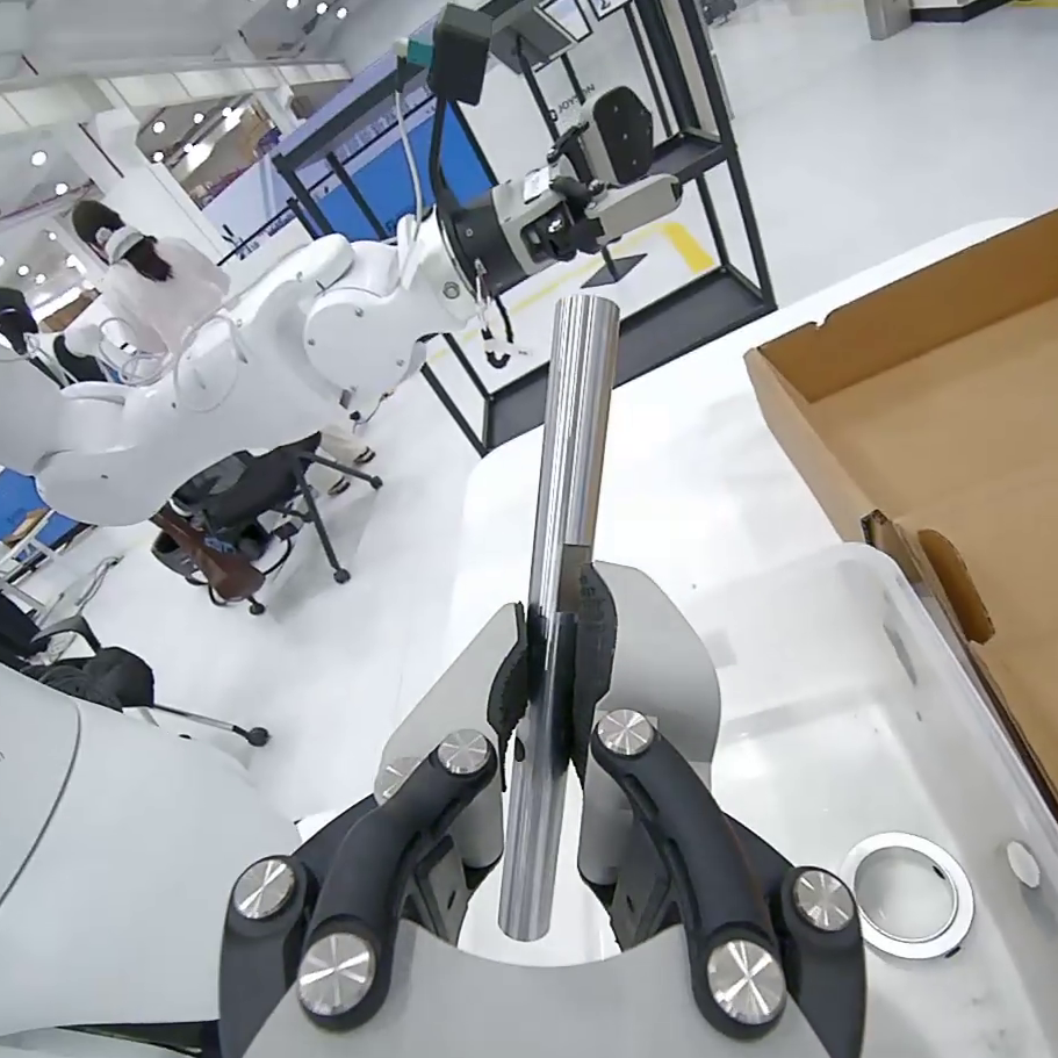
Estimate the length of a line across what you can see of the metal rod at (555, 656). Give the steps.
Real span ~ 14.1 cm
Endpoints: (528, 939), (590, 294)
Span in the image = sqrt((590 - 528)**2 + (939 - 294)**2) = 648 px
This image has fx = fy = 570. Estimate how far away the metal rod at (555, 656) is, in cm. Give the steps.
Depth = focal length * real span / span in the image = 570 * 14.1 / 648 = 12.4 cm
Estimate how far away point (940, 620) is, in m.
0.21
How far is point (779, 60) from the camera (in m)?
3.54
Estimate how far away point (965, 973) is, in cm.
20.3
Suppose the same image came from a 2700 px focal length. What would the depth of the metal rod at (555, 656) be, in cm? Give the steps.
Depth = focal length * real span / span in the image = 2700 * 14.1 / 648 = 58.8 cm
